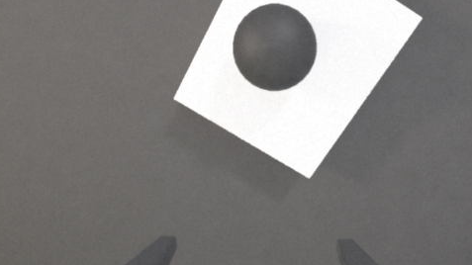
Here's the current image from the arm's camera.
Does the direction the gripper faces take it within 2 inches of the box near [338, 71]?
no

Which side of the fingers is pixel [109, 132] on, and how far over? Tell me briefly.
Something like 7.5 inches left.

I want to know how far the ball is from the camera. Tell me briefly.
The camera is 7.9 inches from the ball.

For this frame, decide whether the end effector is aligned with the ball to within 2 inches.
no

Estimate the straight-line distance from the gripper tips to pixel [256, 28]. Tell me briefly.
5.8 inches in a straight line.

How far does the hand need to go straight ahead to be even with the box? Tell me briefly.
About 7.2 inches.

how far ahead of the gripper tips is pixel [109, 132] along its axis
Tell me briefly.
Approximately 9.5 inches.

